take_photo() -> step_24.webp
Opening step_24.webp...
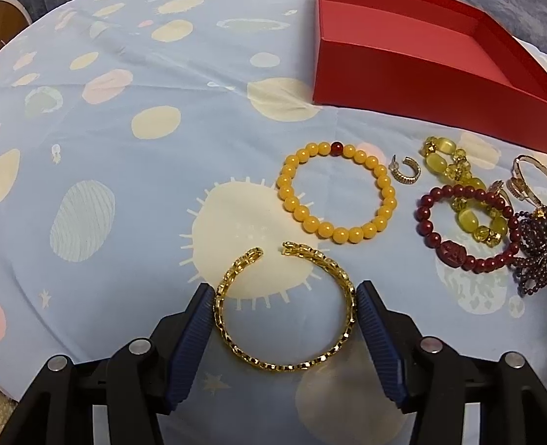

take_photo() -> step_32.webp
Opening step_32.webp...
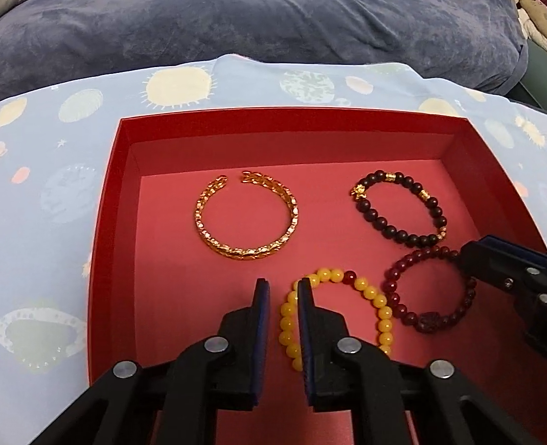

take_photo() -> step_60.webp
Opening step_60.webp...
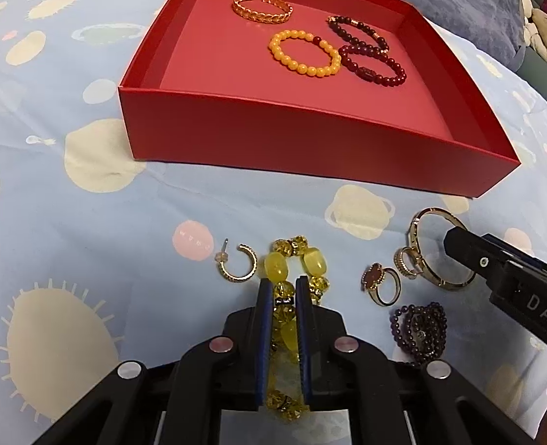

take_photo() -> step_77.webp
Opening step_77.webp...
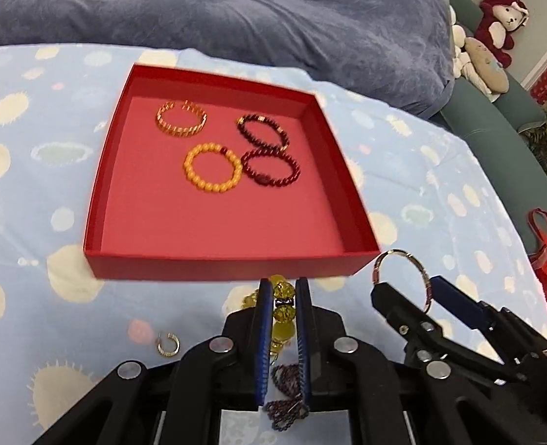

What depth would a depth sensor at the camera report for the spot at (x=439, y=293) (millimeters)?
197 millimeters
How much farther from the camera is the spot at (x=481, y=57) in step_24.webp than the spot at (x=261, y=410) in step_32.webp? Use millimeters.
141 millimeters
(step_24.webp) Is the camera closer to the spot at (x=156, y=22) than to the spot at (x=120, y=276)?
No
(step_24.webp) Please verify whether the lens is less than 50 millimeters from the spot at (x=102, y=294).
No
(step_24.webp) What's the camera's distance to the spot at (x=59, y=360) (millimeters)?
65 millimeters
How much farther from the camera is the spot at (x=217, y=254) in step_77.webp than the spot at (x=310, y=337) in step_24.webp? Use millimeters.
140 millimeters
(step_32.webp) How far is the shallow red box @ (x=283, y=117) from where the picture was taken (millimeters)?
164 millimeters
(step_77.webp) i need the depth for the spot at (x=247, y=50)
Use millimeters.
782 millimeters
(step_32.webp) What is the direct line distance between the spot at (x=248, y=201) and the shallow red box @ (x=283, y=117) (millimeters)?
54 millimeters
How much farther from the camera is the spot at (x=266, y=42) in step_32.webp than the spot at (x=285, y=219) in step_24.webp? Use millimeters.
447 millimeters
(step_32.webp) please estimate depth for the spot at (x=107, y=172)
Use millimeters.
124 millimeters
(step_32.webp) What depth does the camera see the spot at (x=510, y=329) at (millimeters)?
148 millimeters
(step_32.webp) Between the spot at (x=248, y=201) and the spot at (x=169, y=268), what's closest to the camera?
The spot at (x=169, y=268)
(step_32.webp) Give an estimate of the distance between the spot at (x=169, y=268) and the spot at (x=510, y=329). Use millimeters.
222 millimeters
